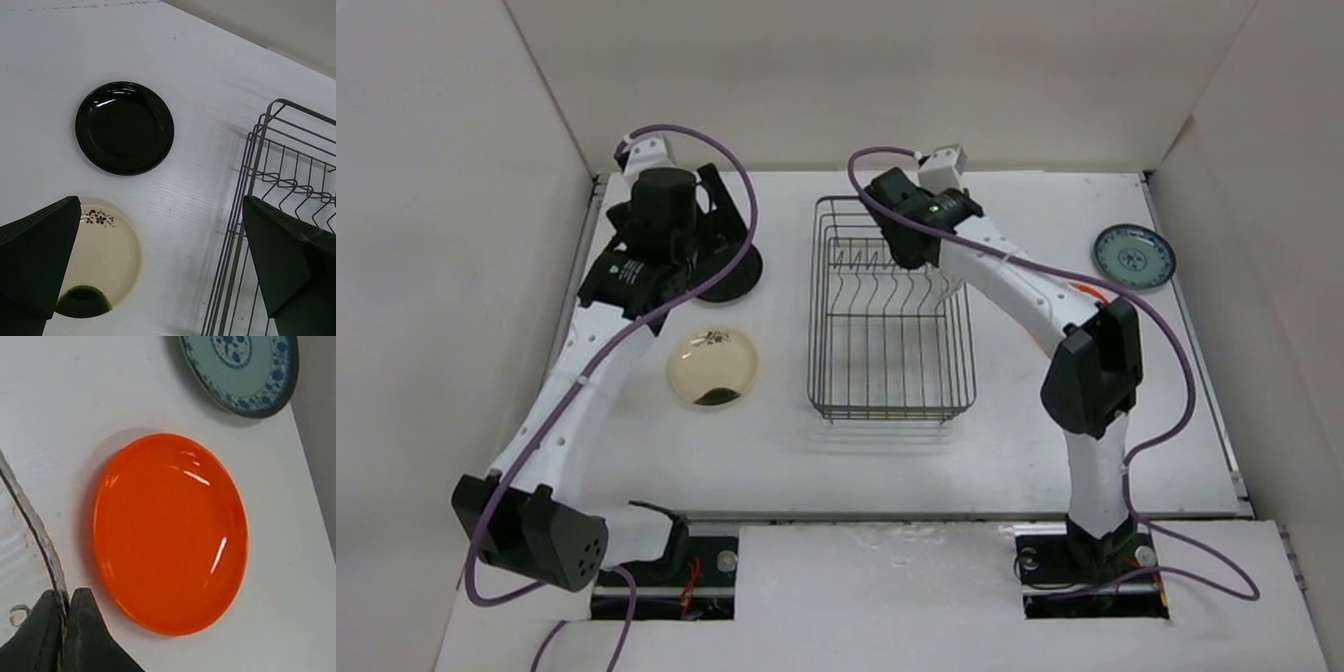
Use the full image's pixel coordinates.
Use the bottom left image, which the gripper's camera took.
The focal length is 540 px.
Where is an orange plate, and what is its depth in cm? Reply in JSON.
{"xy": [170, 532], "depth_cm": 41.4}
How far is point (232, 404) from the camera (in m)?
0.462
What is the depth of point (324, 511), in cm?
58.4
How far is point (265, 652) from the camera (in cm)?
46.7
